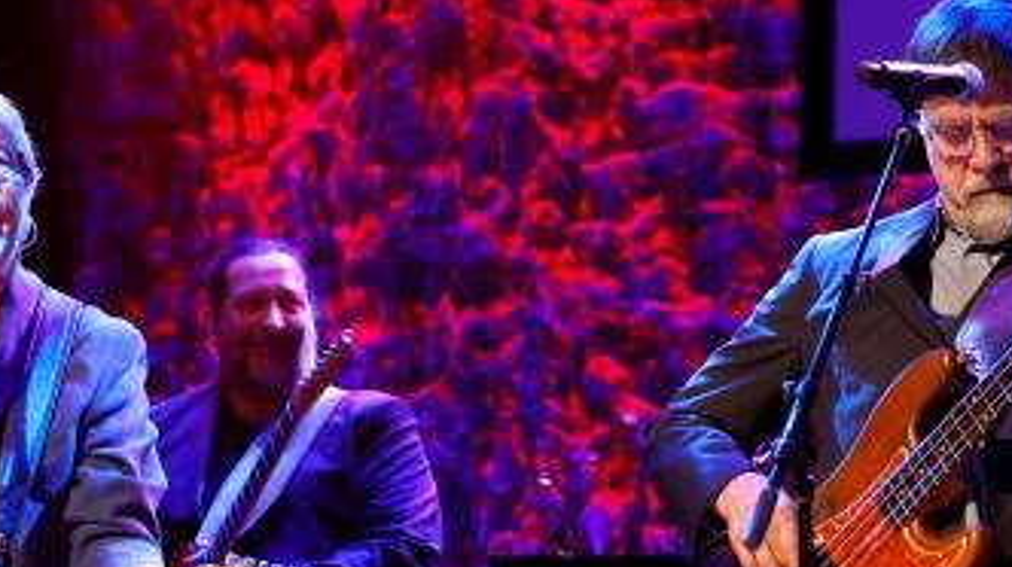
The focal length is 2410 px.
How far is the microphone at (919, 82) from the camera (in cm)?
368.9
